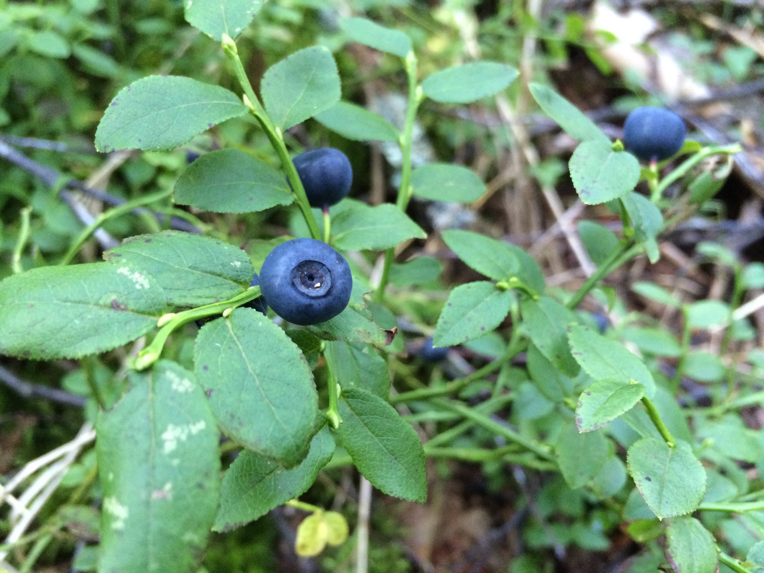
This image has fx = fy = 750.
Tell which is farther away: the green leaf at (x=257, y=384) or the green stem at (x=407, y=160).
The green stem
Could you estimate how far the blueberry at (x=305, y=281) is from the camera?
7.5 centimetres
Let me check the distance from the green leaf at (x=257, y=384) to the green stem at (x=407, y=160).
5.2 centimetres
